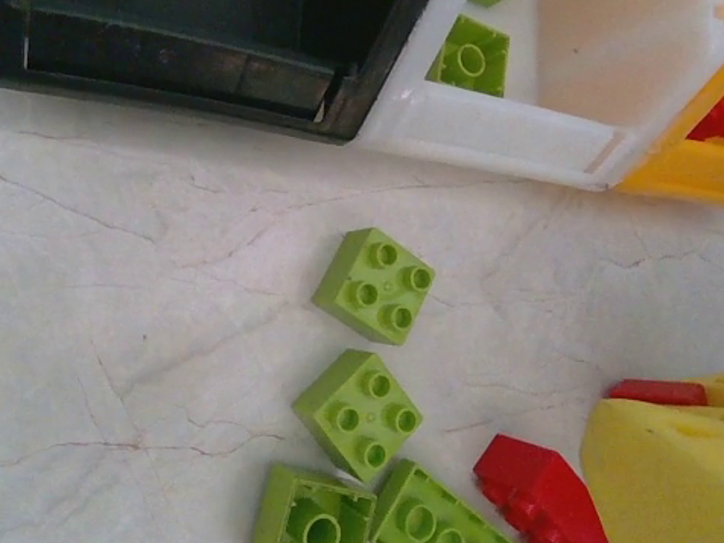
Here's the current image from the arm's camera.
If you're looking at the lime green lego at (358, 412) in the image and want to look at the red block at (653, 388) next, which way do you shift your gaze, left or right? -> Right.
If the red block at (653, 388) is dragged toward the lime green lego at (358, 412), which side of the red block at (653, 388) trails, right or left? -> Right.
